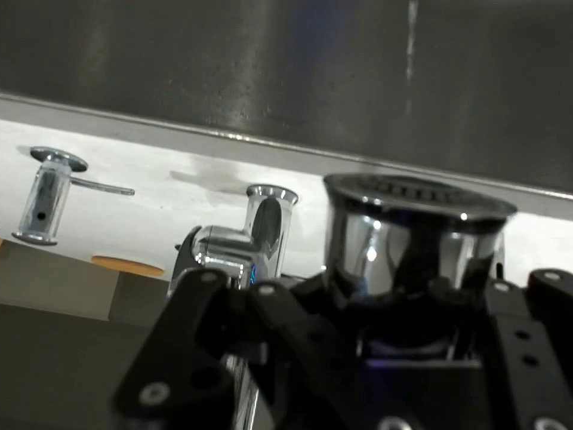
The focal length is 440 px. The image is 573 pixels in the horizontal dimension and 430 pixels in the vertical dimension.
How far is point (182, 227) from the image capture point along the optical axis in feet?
2.014

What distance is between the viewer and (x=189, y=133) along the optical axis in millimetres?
358

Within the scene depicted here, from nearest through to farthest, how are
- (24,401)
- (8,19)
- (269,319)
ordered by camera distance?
(269,319), (8,19), (24,401)

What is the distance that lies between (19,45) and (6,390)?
6.603 m

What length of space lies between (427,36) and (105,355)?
6131mm

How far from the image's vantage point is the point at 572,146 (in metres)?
0.391

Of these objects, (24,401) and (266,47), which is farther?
(24,401)

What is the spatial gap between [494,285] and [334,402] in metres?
0.068

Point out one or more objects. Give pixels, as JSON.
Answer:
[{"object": "nozzle", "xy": [412, 239]}]

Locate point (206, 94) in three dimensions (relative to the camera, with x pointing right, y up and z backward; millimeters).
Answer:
(-66, 100, -361)

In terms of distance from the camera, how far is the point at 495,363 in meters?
0.086

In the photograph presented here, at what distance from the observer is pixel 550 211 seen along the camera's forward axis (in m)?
0.388

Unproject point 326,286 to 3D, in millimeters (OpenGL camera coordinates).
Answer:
(11, -20, -125)

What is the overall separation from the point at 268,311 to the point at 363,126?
0.947 feet

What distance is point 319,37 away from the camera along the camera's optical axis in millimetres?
377

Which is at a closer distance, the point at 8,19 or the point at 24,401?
the point at 8,19

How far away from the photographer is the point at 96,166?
41.3 centimetres

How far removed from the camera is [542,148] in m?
0.389
